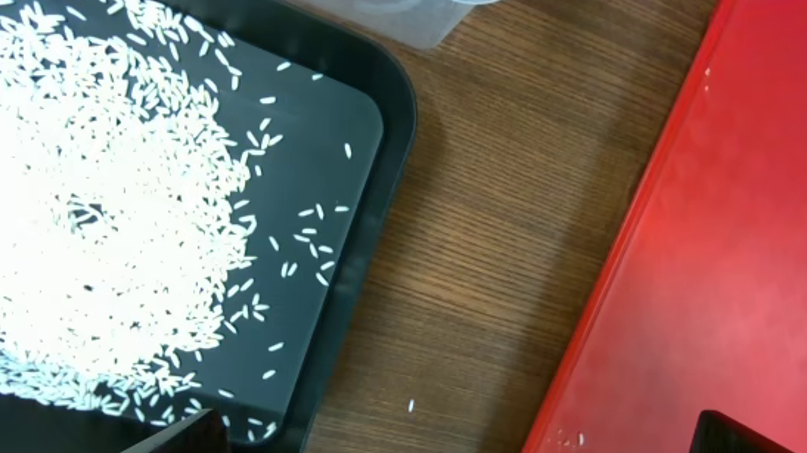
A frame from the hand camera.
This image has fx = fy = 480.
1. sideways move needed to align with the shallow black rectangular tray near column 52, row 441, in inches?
Maybe 6.4 in left.
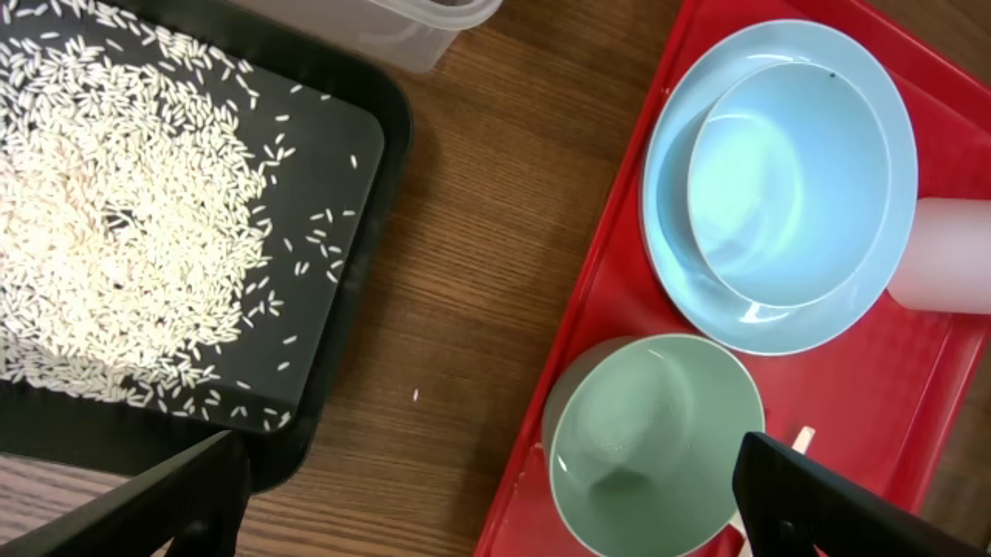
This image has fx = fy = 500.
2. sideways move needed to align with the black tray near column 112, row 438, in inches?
Maybe 6.4 in left.
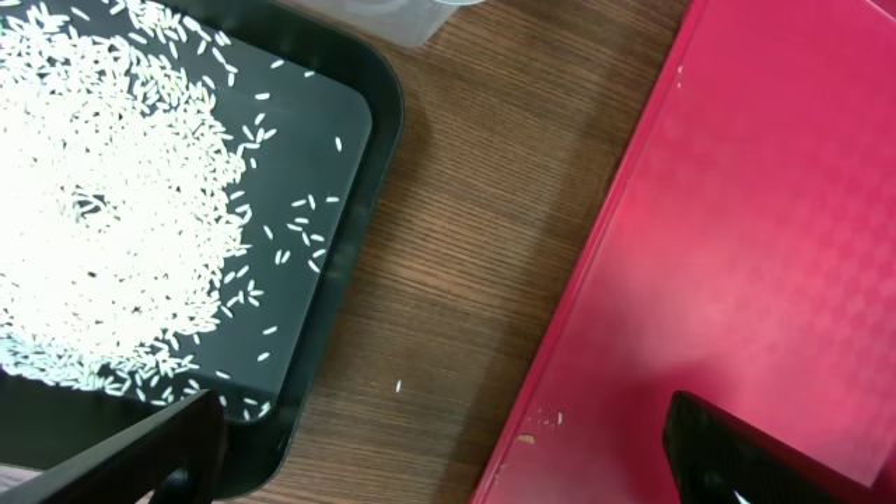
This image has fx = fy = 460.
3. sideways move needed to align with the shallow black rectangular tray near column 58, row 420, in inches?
Maybe 6.4 in left.
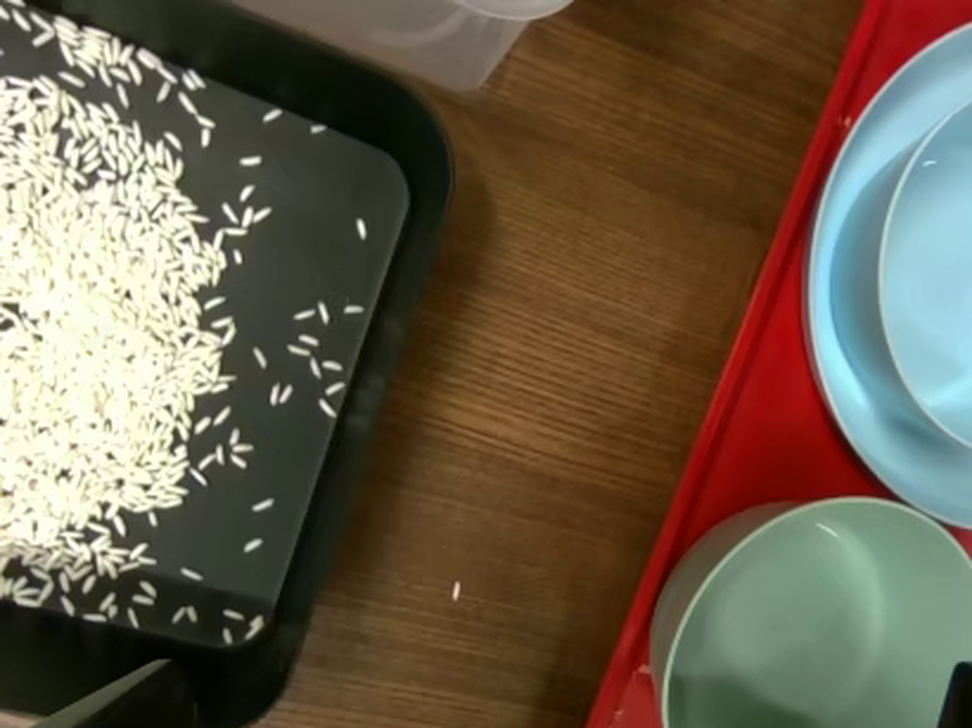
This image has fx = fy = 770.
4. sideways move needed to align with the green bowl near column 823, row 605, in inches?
Maybe 3.7 in right.
